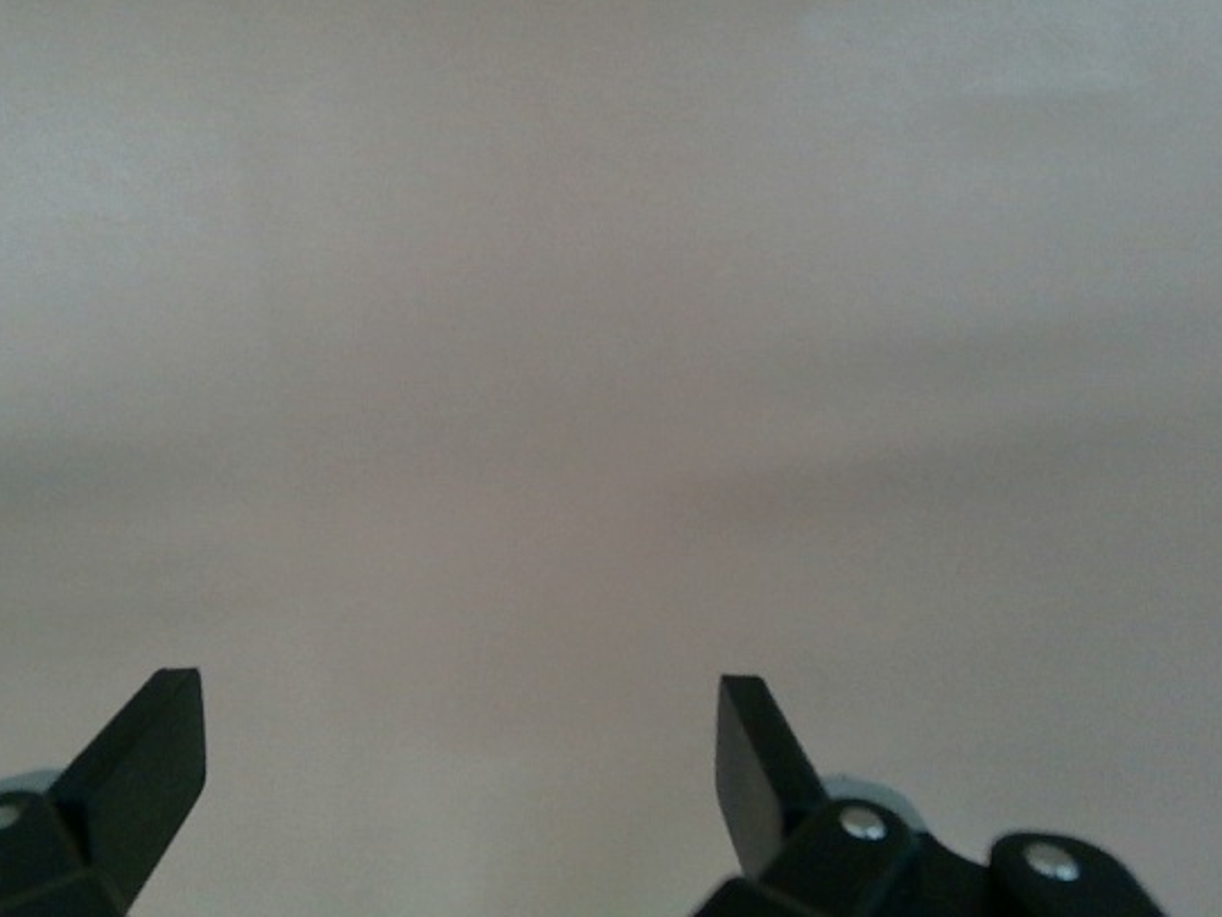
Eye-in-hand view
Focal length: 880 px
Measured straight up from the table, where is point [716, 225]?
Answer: ~0.0cm.
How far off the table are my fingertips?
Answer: ~41.3cm.
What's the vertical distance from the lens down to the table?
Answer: ~56.3cm.
